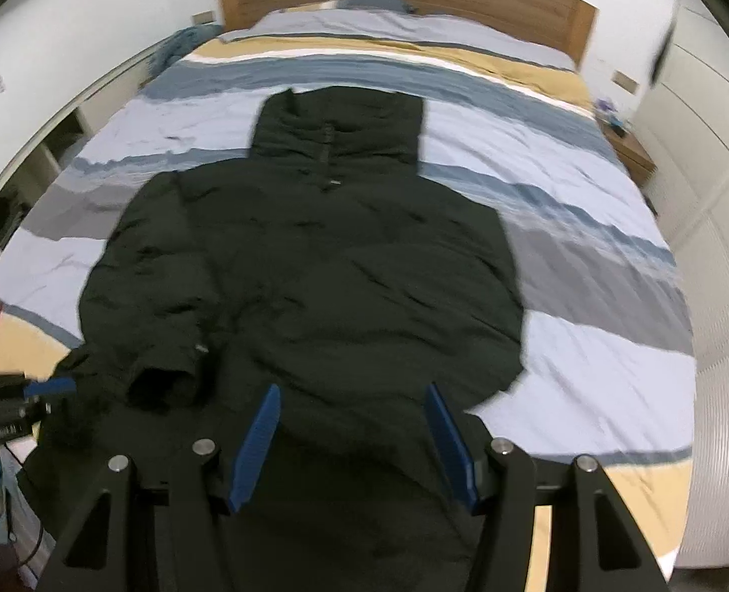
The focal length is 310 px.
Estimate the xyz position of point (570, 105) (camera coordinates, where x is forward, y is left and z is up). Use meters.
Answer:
(0.757, -0.733, 0.678)

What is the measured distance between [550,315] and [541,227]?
0.158m

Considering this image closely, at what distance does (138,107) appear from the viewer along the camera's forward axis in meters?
0.616

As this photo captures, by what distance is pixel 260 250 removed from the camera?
1.136ft

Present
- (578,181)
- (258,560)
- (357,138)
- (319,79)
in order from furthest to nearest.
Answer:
1. (319,79)
2. (578,181)
3. (357,138)
4. (258,560)

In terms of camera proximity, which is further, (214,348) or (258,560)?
(214,348)

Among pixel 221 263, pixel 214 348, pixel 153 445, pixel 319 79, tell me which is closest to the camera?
pixel 153 445

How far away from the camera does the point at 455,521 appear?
199mm

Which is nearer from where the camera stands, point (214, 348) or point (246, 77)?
point (214, 348)

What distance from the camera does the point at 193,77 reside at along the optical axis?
0.728 meters

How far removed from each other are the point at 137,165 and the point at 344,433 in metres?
0.666

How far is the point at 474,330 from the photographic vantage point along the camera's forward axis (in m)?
0.245

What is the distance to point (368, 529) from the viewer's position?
18.9 cm

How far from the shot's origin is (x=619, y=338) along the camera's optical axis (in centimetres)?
33.3

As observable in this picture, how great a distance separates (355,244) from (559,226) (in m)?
0.341

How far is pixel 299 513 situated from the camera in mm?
189

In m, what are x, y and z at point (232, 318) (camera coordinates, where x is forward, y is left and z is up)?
(0.290, 0.132, -0.022)

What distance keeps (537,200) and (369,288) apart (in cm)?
39.1

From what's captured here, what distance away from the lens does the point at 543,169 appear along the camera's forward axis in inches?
20.13

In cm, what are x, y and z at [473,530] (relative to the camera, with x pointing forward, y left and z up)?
(19.6, -9.6, -19.8)

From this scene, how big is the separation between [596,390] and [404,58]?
1026 mm

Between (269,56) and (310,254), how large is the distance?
0.951 m

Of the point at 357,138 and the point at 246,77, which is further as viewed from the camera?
the point at 246,77
